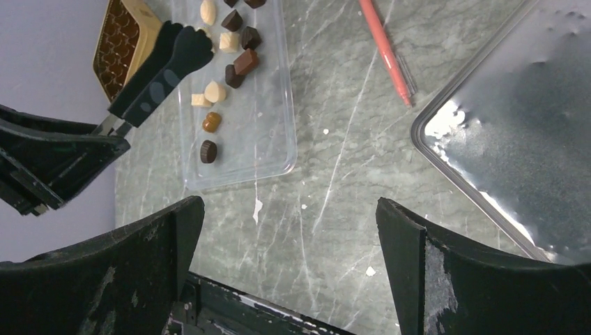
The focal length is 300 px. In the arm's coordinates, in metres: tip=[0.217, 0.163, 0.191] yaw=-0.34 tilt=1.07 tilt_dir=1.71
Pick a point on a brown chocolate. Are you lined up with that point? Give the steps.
Brown chocolate: at (247, 61)
Where the gripper would land if it went straight down: (417, 189)
Offset right in the image ~ -0.214 m
Offset up in the image ~ 0.166 m
Image right, in the arm's axes = (cos(yaw), sin(yaw)) = (cos(-0.34), sin(-0.34)) = (0.943, -0.333)
Image up, in the arm's axes = (-sin(yaw), cos(yaw)) = (0.333, 0.943)
Move = offset right * image right + offset up * image up = -0.214 * (0.943, -0.333) + 0.166 * (0.333, 0.943) = (-0.147, 0.228) m
New position = tip + move = (0.217, 0.163) + (-0.147, 0.228) = (0.070, 0.391) m
Distance to move = sqrt((-0.147)**2 + 0.228**2) = 0.271 m
Lined up (within 0.02 m)? 0.271 >= 0.02, so no
